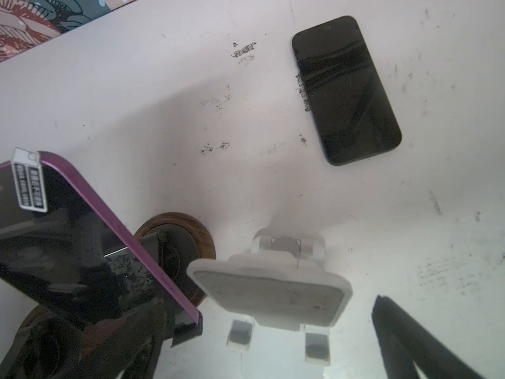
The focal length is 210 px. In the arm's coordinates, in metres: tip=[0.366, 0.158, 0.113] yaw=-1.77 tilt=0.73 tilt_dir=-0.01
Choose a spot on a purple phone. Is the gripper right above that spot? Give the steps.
Purple phone: pixel (52, 245)
Where the gripper would land: (288, 275)
Error right in the image ≈ -0.113 m
Error up in the image ≈ 0.025 m
Image right, in the arm's axes = (cos(yaw), sin(yaw)) = (cos(-1.77), sin(-1.77)) = (-0.198, -0.980)
Image up, in the arm's axes = (-sin(yaw), cos(yaw)) = (0.980, -0.198)
Move = error right × image right + error up × image up = -0.113 × (-0.198, -0.980) + 0.025 × (0.980, -0.198) = (0.047, 0.106) m
New position = tip + move = (0.366, 0.158) + (0.047, 0.106) = (0.413, 0.264) m
Distance to move = √(0.047² + 0.106²) = 0.116 m
Lined up (within 0.02 m)? 0.116 ≥ 0.02, so no
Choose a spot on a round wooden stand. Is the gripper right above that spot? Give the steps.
Round wooden stand: pixel (173, 242)
Where the gripper would land: (288, 275)
Error right in the image ≈ -0.107 m
Error up in the image ≈ 0.027 m
Image right, in the arm's axes = (cos(yaw), sin(yaw)) = (cos(-1.77), sin(-1.77)) = (-0.198, -0.980)
Image up, in the arm's axes = (-sin(yaw), cos(yaw)) = (0.980, -0.198)
Move = error right × image right + error up × image up = -0.107 × (-0.198, -0.980) + 0.027 × (0.980, -0.198) = (0.048, 0.100) m
New position = tip + move = (0.366, 0.158) + (0.048, 0.100) = (0.414, 0.258) m
Distance to move = √(0.048² + 0.100²) = 0.111 m
Lined up (within 0.02 m)? 0.111 ≥ 0.02, so no
